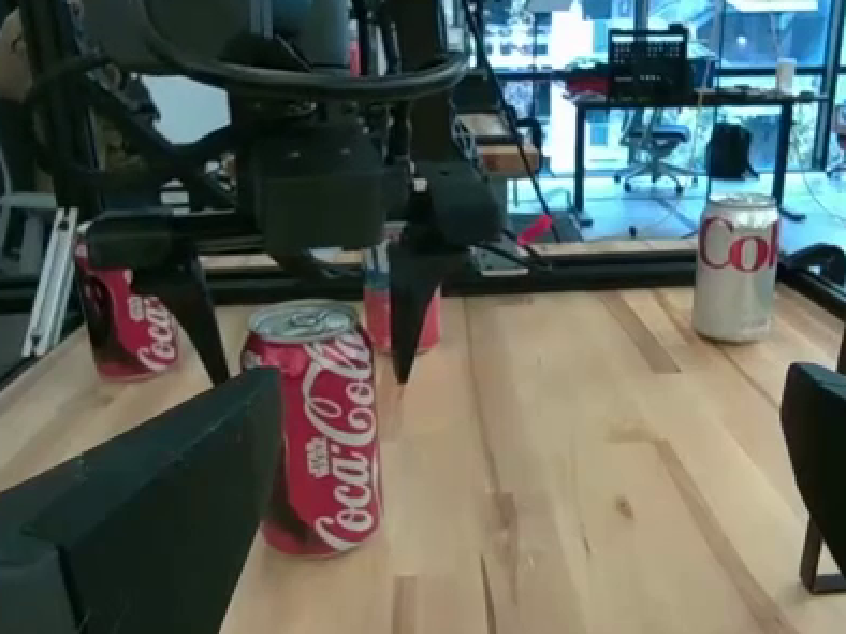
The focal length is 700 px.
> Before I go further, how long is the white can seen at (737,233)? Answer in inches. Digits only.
5.1
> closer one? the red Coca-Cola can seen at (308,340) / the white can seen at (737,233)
red Coca-Cola can
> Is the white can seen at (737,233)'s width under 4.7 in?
yes
